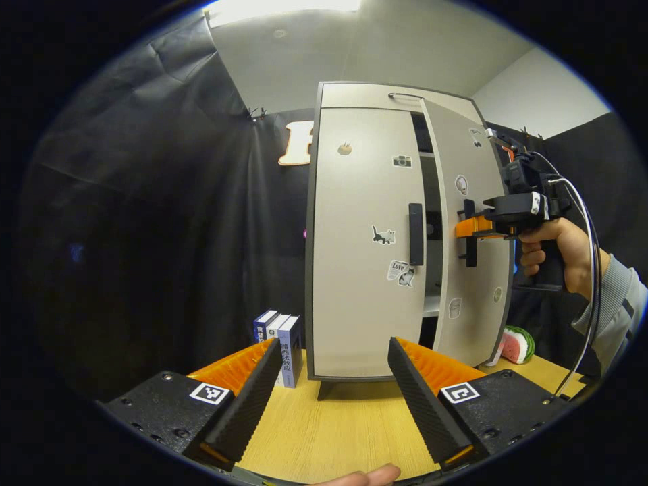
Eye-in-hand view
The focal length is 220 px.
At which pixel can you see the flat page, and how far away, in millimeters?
not in this picture

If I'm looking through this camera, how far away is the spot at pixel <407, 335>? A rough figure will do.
416 millimeters

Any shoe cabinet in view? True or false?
true

